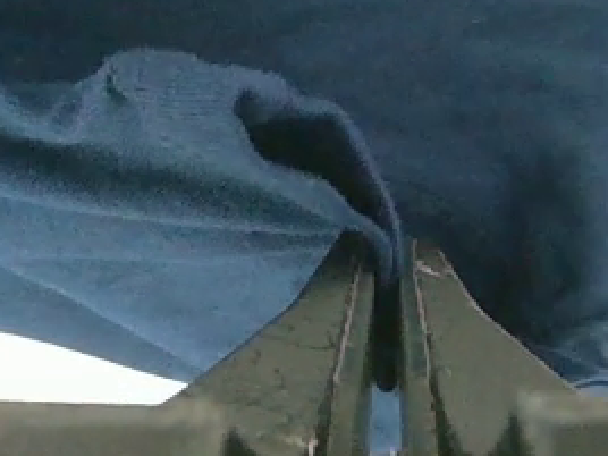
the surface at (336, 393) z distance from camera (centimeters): 8.6
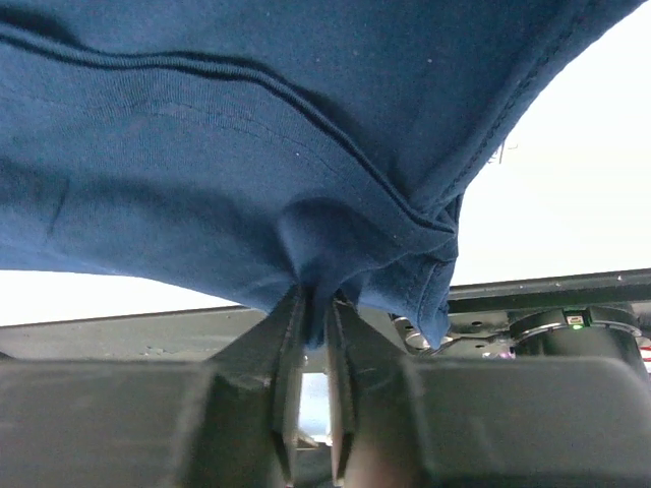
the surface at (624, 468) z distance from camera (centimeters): 2.9
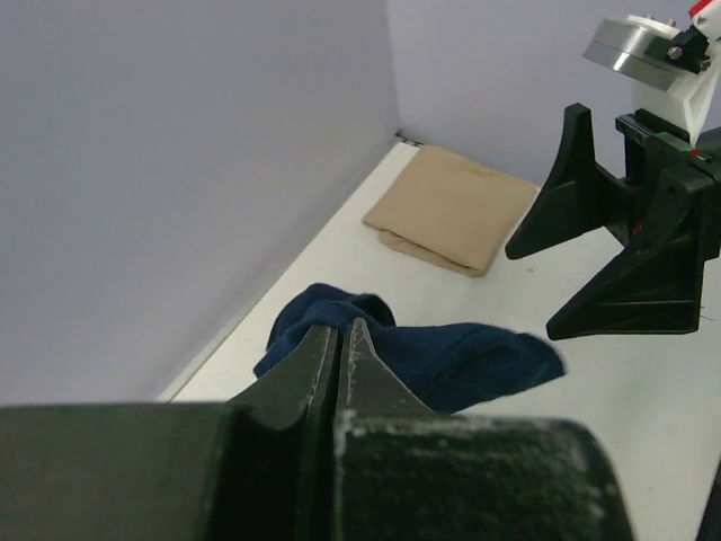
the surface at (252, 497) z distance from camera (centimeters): 4.4
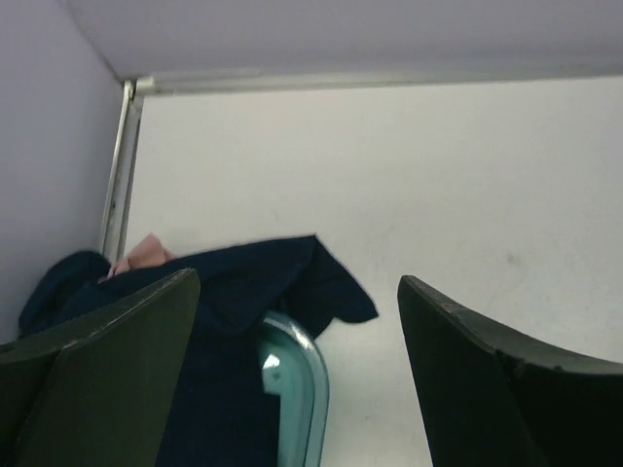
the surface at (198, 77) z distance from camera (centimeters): 56.3
